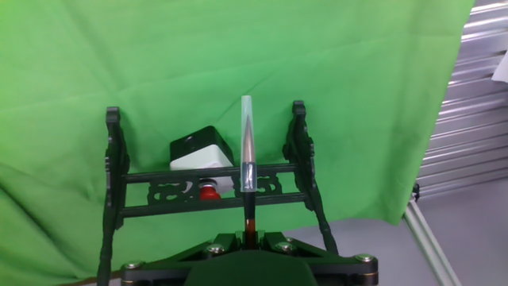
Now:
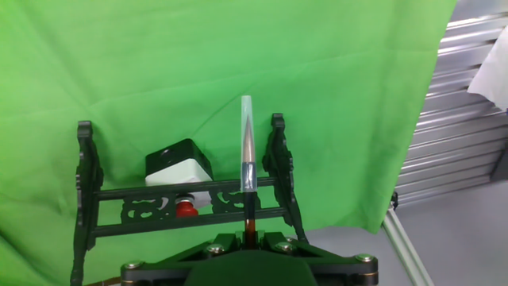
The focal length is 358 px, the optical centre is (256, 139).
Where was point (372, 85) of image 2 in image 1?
[394, 72]
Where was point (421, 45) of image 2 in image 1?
[444, 31]
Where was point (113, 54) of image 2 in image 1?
[140, 41]
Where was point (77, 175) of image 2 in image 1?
[106, 157]
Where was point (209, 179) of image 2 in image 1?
[230, 165]
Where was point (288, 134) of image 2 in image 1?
[309, 121]
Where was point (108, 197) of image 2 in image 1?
[135, 180]
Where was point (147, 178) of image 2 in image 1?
[171, 163]
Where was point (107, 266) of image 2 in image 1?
[132, 253]
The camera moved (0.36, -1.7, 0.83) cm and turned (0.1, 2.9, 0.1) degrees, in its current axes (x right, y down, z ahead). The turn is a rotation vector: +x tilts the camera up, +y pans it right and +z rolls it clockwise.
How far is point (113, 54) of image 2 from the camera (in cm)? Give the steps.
Same point in image 1: (140, 41)
Lens distortion: small
Without the rotation = (140, 41) rotated by (-0.1, -2.9, -0.1) degrees = (120, 40)
Parallax in y = 40 − 54 = -14 px
Pixels from centre = 40 − 139 = -99 px
Depth = (focal length × move down − pixels from centre × move ahead) / parallax = (358 × (-1.7) − (-99) × 0.83) / (-14) = (-608.6 − (-82.17)) / (-14) = -526.43 / (-14) = 37.6 cm
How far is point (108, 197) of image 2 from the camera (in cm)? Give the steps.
Same point in image 1: (135, 180)
Lens distortion: small
Without the rotation = (135, 180) rotated by (-0.1, -2.9, -0.1) degrees = (114, 182)
Parallax in y = 182 − 197 = -15 px
Pixels from centre = 182 − 139 = 43 px
Depth = (focal length × move down − pixels from centre × move ahead) / parallax = (358 × (-1.7) − 43 × 0.83) / (-15) = (-608.6 − 35.69) / (-15) = -644.29 / (-15) = 43.0 cm
